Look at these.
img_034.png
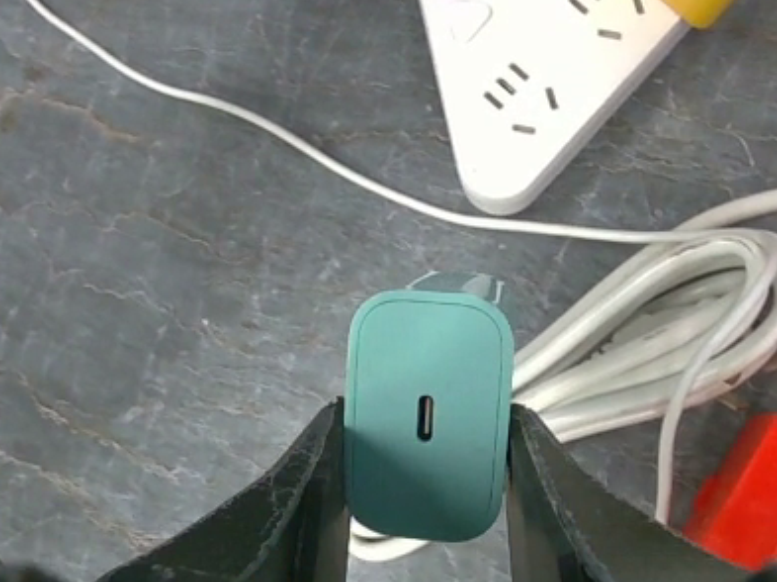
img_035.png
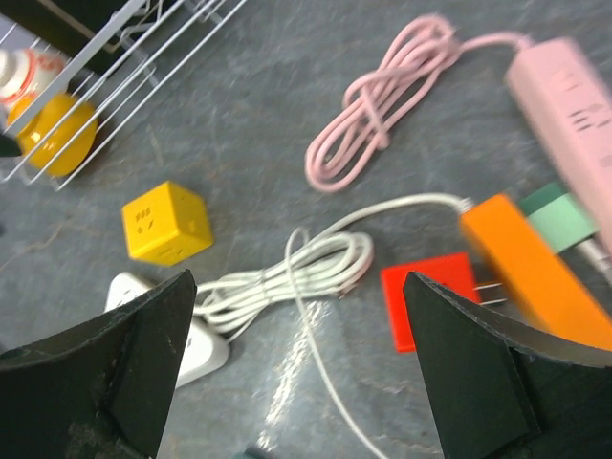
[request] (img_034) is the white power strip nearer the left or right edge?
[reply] right
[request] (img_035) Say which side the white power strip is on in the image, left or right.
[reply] left
